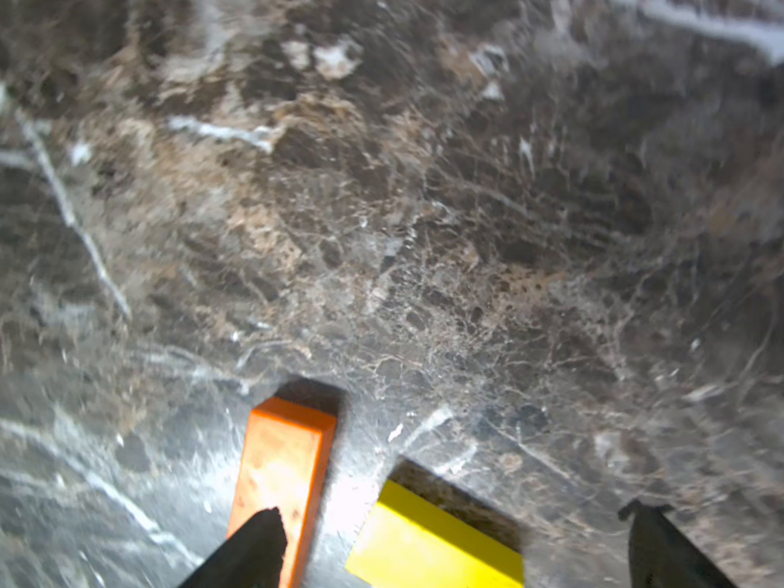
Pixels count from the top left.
**Along the tool's pointing axis, how far past the tip is the short yellow block?**
3.0 centimeters

**how far is the short yellow block off the gripper centerline, left or right?**
0.5 centimeters left

**Relative to the claw's center line in the wrist camera, how far up or down is the short yellow block?**
6.0 centimeters down

